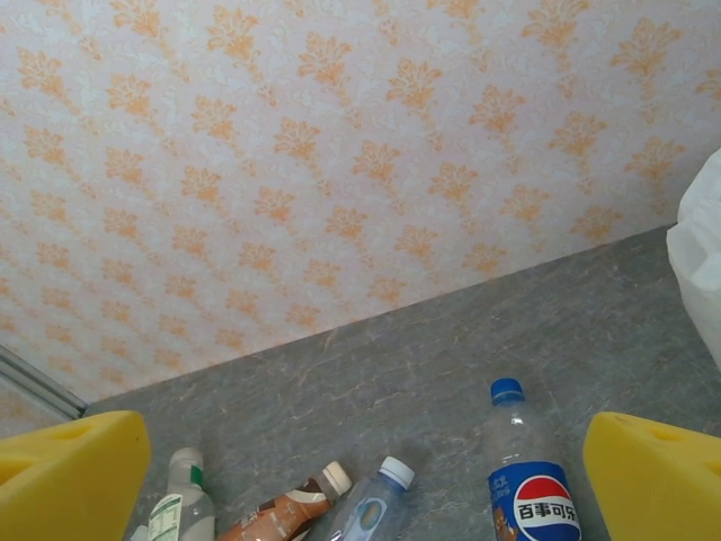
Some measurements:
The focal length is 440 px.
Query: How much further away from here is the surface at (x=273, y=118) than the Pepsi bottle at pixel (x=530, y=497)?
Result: 15.2cm
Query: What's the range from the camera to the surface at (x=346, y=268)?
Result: 61.8cm
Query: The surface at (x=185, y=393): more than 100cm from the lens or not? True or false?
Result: false
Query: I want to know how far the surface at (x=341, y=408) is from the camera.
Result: 56.1cm
